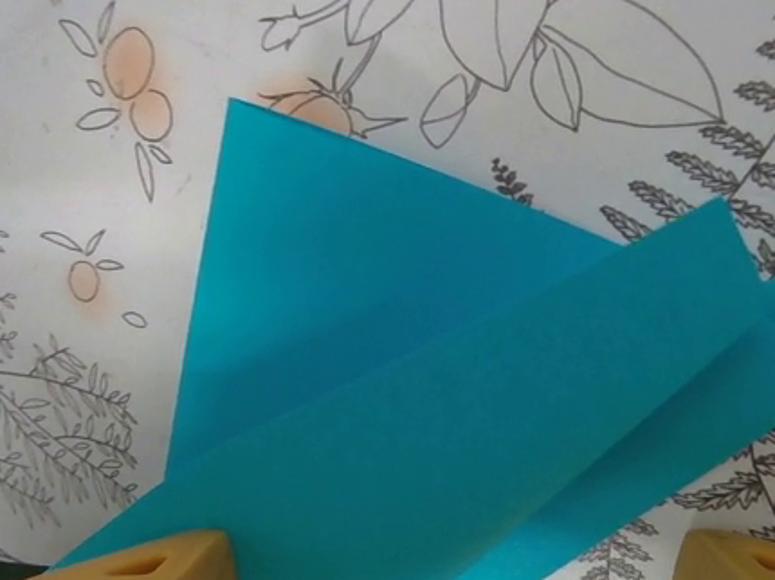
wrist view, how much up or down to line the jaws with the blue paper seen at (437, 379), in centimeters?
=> Up by 2.7 cm
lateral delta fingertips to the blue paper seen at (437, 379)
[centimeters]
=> Left by 0.3 cm
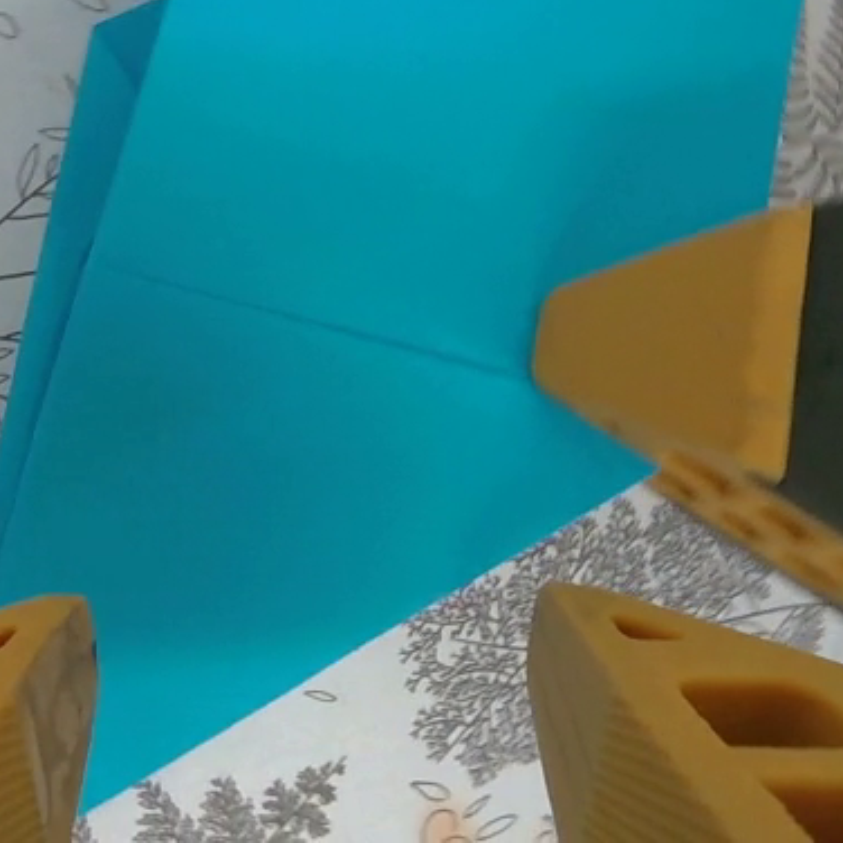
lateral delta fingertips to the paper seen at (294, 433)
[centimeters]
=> Left by 0.2 cm
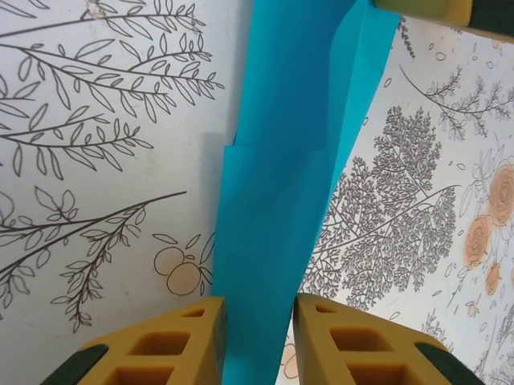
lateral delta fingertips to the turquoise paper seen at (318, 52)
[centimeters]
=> Right by 1.7 cm
